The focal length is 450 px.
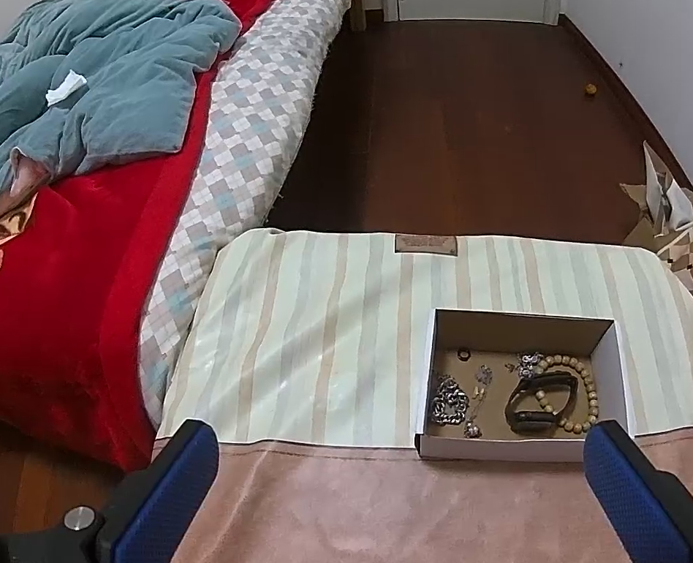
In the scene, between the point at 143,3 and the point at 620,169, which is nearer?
the point at 143,3

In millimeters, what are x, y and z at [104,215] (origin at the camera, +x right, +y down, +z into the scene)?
(-351, -95, 574)

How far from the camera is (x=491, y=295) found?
477 millimetres

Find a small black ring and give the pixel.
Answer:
[462, 356]

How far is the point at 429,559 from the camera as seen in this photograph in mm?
325

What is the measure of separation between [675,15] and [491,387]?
137.6cm

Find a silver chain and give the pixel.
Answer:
(447, 401)

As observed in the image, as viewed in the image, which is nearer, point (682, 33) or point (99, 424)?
point (99, 424)

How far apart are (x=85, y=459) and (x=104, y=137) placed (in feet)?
2.326

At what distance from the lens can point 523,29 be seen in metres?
1.914

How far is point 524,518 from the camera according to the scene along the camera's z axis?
33.2cm

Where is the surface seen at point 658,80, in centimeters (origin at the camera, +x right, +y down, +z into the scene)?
(103.3, -70.3, 113.6)

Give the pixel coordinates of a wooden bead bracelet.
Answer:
(586, 382)

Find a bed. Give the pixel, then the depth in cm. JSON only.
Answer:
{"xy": [51, 206], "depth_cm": 61.8}

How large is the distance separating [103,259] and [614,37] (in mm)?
1908

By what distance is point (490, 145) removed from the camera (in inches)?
52.54

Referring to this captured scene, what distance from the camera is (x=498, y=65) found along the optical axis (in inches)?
66.08

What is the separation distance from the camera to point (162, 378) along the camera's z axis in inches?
18.45

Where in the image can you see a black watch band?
[540, 403]

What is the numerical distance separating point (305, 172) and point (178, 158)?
2.391 ft

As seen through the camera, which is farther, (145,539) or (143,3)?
(143,3)

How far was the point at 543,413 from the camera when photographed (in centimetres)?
35.7
